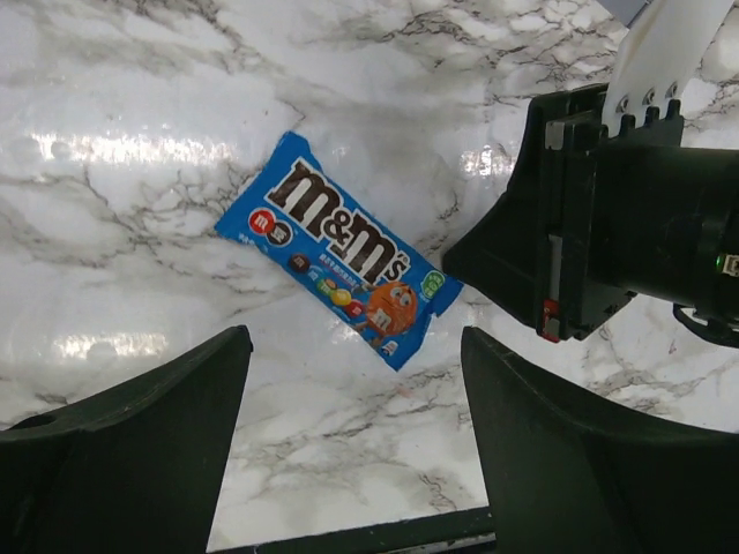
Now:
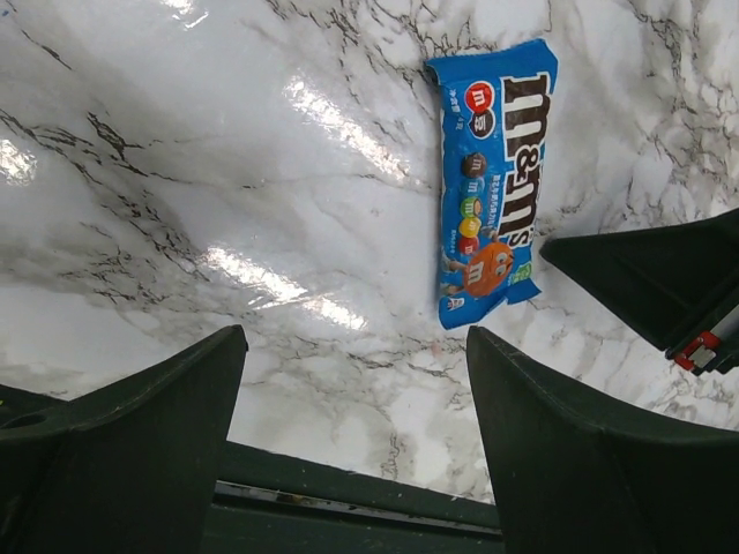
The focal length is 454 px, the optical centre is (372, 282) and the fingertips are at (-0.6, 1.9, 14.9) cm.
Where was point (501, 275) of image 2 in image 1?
[410, 301]
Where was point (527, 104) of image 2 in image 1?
[300, 193]
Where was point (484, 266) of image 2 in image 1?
[384, 309]
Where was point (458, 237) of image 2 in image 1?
[341, 308]
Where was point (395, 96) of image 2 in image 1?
[214, 251]
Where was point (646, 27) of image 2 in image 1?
[397, 40]
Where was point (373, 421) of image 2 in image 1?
[391, 473]
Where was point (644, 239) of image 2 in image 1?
[487, 226]
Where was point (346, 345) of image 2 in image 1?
[315, 430]
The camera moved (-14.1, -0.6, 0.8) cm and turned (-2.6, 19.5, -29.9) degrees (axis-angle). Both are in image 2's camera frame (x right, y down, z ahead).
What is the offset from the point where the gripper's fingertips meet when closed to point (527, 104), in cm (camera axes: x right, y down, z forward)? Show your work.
In image 1: (300, 193)
Lens distortion: small
Corrected for the turn = (300, 193) rotated by (2.6, -19.5, 29.9) degrees = (201, 93)
Parallax in x = 201 − 527 = -326 px
Pixels from centre = 201 − 372 = -171 px
Depth = (focal length × move right − pixels from centre × move ahead) / parallax = (454 × (-14.1) − (-171) × 0.8) / (-326) = (-6401.4 − (-136.8)) / (-326) = -6264.6 / (-326) = 19.2 cm
Right of the camera = (x − centre x) × depth / focal length = (527 − 372) × 19.2 / 454 = 6.6 cm
Down from the camera = (y − centre y) × depth / focal length = (104 − 282) × 19.2 / 454 = -7.5 cm
Offset = (right, down, depth) − fingertips = (6.6, -7.5, 19.2) − (-0.6, 1.9, 14.9) = (7.2, -9.4, 4.3) cm
Would the fingertips close on that exact spot? no
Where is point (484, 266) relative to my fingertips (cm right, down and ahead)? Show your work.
In image 1: (384, 309)
Lens distortion: small
Corrected for the turn = (384, 309) rotated by (2.6, -19.5, 29.9) degrees = (221, 251)
Parallax in x = 221 − 484 = -263 px
Pixels from centre = 221 − 372 = -151 px
Depth = (focal length × move right − pixels from centre × move ahead) / parallax = (454 × (-14.1) − (-151) × 0.8) / (-263) = (-6401.4 − (-120.8)) / (-263) = -6280.6 / (-263) = 23.9 cm
Right of the camera = (x − centre x) × depth / focal length = (484 − 372) × 23.9 / 454 = 5.9 cm
Down from the camera = (y − centre y) × depth / focal length = (266 − 282) × 23.9 / 454 = -0.8 cm
Offset = (right, down, depth) − fingertips = (5.9, -0.8, 23.9) − (-0.6, 1.9, 14.9) = (6.5, -2.7, 9.0) cm
Would the fingertips close on that exact spot? no
